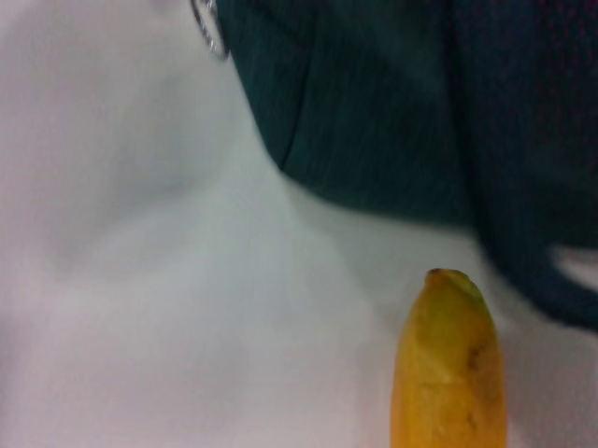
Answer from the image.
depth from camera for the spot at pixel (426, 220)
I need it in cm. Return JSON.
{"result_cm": 24.4}
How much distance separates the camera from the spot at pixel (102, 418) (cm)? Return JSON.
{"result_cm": 22.9}
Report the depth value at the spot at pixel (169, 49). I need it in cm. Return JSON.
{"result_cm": 29.4}
